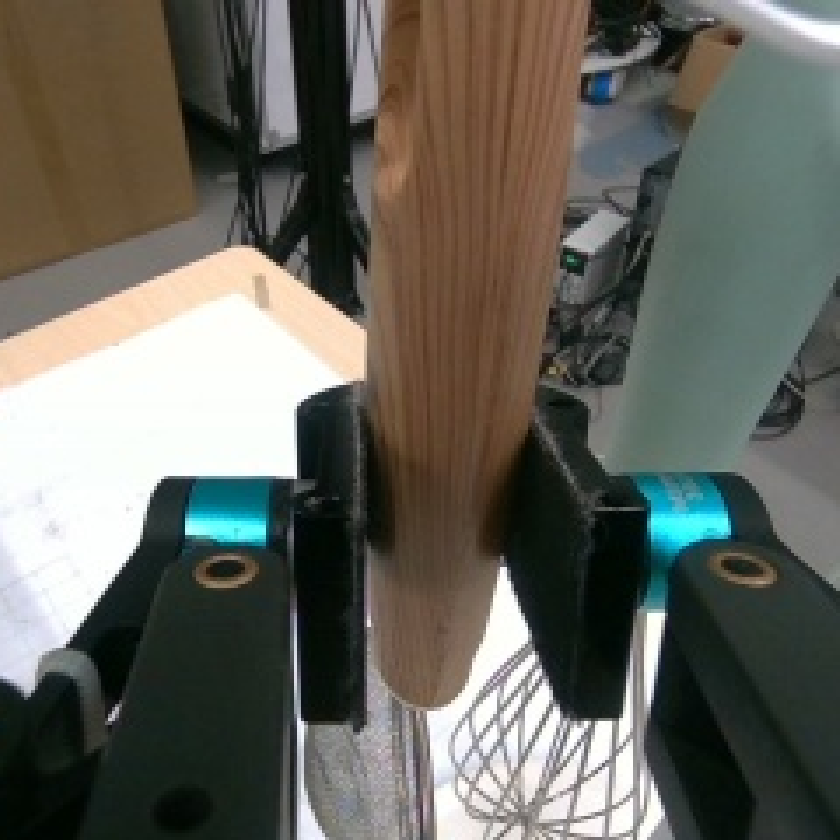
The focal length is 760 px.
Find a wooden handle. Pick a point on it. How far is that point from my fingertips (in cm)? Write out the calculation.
Where the fingertips would meet: at (418, 462), depth ≈ 11.2 cm
Wooden handle: at (484, 57), depth ≈ 6.7 cm
Forward = object depth - fingertip depth = 6.7 - 11.2 = -4.5 cm
Right of the fingertips ≈ 0.2 cm
Down from the fingertips ≈ -3.8 cm
Total distance = √(forward² + right² + down²) = √((-4.5)² + 0.2² + (-3.8)²) = 5.9 cm
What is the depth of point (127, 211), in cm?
205.9
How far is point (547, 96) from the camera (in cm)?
7.0
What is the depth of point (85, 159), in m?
1.913
